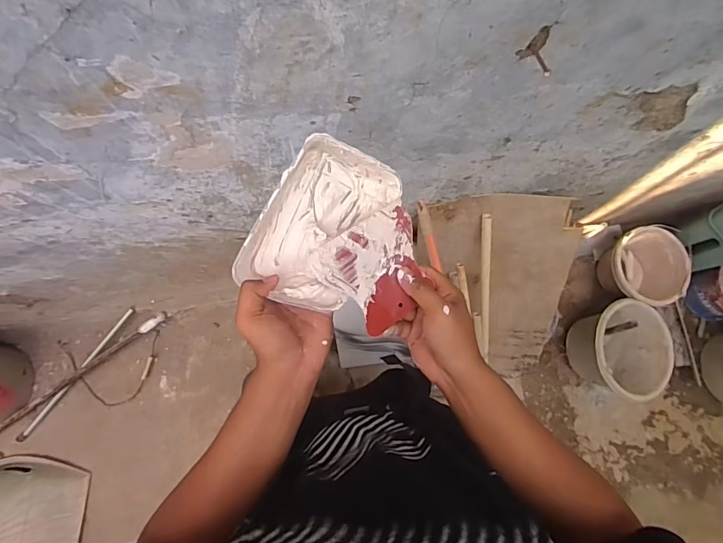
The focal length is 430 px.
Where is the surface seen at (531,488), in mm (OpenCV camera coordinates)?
(163, 207, 399)

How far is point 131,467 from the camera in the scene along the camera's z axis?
1.51 meters

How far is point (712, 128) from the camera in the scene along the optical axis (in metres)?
0.82

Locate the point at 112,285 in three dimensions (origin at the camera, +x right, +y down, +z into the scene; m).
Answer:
(-0.664, 0.037, 1.180)

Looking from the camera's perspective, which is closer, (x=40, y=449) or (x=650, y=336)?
(x=650, y=336)

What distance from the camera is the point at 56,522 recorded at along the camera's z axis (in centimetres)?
142.0

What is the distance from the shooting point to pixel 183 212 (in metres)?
0.77

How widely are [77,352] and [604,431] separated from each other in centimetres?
188.4

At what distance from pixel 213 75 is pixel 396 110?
23.1 centimetres

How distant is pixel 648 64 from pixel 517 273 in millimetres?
687

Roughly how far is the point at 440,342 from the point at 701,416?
1617mm

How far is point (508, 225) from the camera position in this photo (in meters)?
1.03

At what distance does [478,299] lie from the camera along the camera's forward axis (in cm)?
113.2

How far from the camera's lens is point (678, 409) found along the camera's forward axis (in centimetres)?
147.6

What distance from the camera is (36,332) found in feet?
4.90

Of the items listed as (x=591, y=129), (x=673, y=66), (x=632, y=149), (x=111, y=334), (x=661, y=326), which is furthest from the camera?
(x=111, y=334)

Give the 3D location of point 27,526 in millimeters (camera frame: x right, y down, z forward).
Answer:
(-1029, 787, 1374)

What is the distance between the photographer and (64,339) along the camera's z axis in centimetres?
154.7

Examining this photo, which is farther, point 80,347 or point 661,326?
point 80,347

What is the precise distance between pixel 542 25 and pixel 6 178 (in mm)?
687

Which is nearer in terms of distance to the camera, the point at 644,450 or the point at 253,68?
the point at 253,68

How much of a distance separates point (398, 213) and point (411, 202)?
47.1 centimetres

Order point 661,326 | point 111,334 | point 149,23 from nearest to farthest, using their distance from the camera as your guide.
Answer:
point 149,23 < point 661,326 < point 111,334
